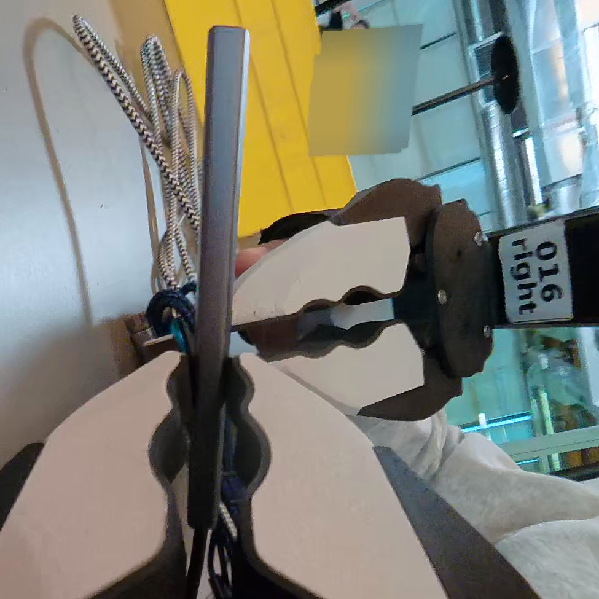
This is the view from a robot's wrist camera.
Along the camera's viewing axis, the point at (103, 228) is 0.187 m out.
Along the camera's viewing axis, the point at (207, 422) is 0.124 m out.
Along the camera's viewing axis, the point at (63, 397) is 0.126 m out.
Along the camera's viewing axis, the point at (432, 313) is 0.211 m out.
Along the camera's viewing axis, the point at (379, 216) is 0.193 m out.
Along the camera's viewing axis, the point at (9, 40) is 0.162 m out.
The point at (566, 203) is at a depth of 5.230 m.
